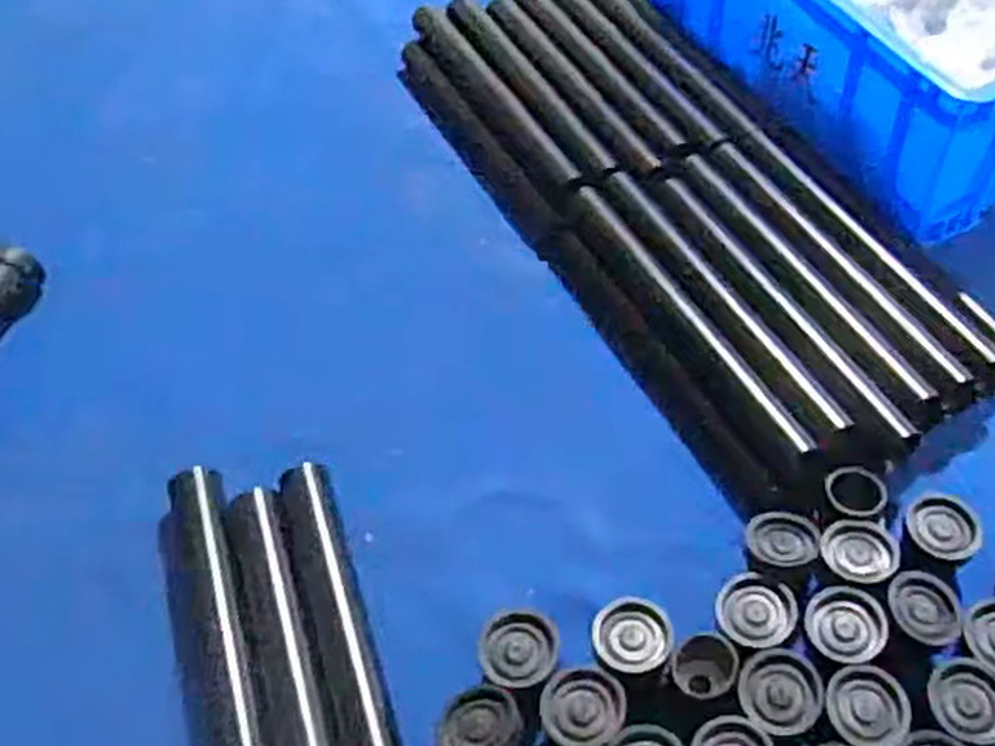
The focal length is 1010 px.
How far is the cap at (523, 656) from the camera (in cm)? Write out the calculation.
Edges: (516, 610), (516, 692)
Physical size ≈ 3.6 cm
Size in pixels = 692 - 610 = 82 px
Distance from the camera = focal length * physical size / size in pixels = 1010 * 3.6 / 82 = 44.3 cm
